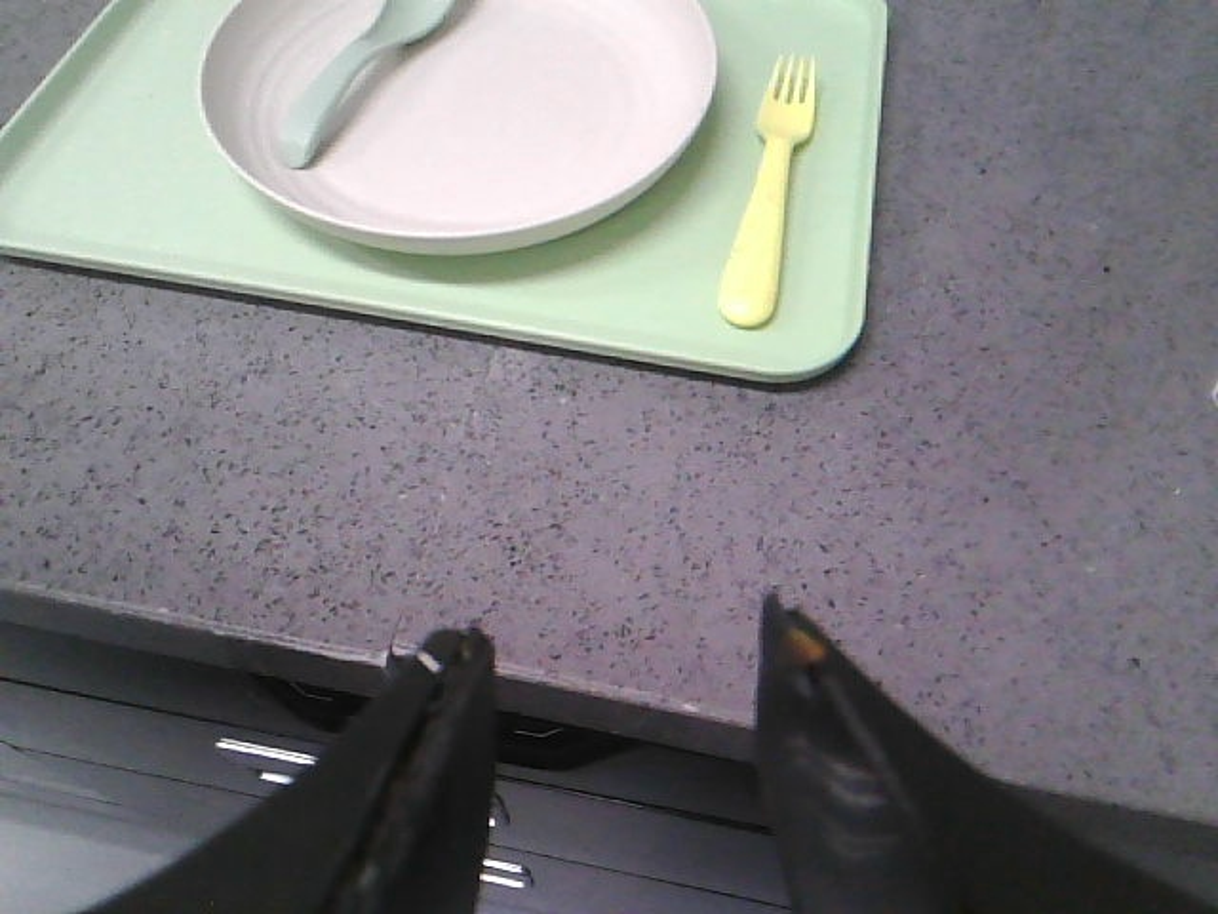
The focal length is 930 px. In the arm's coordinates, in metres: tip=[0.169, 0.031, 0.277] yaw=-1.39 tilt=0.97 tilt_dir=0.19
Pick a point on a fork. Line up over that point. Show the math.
Fork: pixel (788, 105)
Spot straight below the gripper: below the picture
Offset right in the picture ≈ 0.080 m
Offset up in the picture ≈ 0.332 m
Picture right, in the arm's axes = (cos(yaw), sin(yaw)) = (cos(-1.39), sin(-1.39)) = (0.180, -0.984)
Picture up, in the arm's axes = (-sin(yaw), cos(yaw)) = (0.984, 0.180)
Move = offset right × picture right + offset up × picture up = 0.080 × (0.180, -0.984) + 0.332 × (0.984, 0.180) = (0.341, -0.019) m
Target = tip + move = (0.169, 0.031) + (0.341, -0.019) = (0.510, 0.012) m
Length of the move = √(0.341² + (-0.019)²) = 0.342 m
Lined up to begin with (within 0.02 m)? 0.342 ≥ 0.02, so no
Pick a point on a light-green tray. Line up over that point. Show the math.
Light-green tray: pixel (117, 181)
Spot straight below the gripper: below the picture
Offset right in the picture ≈ -0.216 m
Offset up in the picture ≈ 0.287 m
Picture right, in the arm's axes = (cos(yaw), sin(yaw)) = (cos(-1.39), sin(-1.39)) = (0.180, -0.984)
Picture up, in the arm's axes = (-sin(yaw), cos(yaw)) = (0.984, 0.180)
Move = offset right × picture right + offset up × picture up = -0.216 × (0.180, -0.984) + 0.287 × (0.984, 0.180) = (0.244, 0.264) m
Target = tip + move = (0.169, 0.031) + (0.244, 0.264) = (0.413, 0.295) m
Length of the move = √(0.244² + 0.264²) = 0.359 m
Lined up to begin with (within 0.02 m)? 0.359 ≥ 0.02, so no
